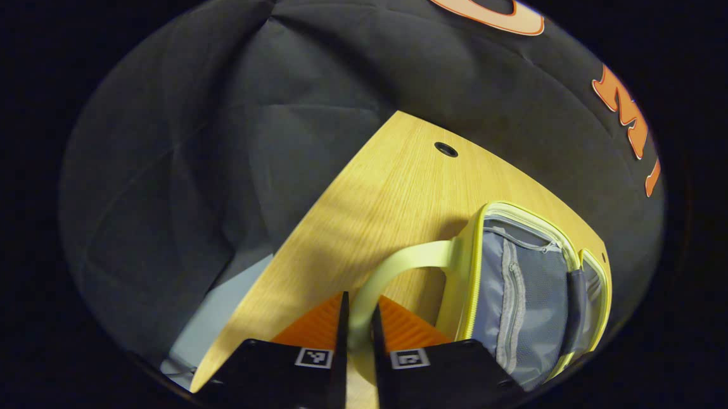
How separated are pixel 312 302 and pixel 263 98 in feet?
1.795

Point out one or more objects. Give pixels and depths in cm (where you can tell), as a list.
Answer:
- wooden table (365, 193): 26.2 cm
- suitcase (525, 293)

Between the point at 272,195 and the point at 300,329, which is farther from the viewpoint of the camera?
the point at 272,195

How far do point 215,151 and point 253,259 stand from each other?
2.186 feet

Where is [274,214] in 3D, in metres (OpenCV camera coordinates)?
(-0.356, 0.046, 0.746)

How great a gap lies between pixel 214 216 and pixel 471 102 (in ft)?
2.813

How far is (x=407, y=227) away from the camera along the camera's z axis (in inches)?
9.31

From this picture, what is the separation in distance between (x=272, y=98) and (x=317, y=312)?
22.00 inches

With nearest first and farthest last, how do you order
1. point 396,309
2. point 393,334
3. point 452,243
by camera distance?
point 393,334 → point 396,309 → point 452,243

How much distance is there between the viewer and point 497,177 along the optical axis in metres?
0.411

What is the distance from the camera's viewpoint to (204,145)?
37.9 cm

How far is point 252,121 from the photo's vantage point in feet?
1.502

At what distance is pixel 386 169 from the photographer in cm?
31.7

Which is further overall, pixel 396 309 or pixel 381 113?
pixel 381 113

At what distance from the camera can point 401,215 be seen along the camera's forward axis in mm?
248

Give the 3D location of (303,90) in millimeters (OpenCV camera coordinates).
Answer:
(-159, -347, 447)

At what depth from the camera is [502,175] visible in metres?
0.427

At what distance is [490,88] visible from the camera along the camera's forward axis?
0.350 metres
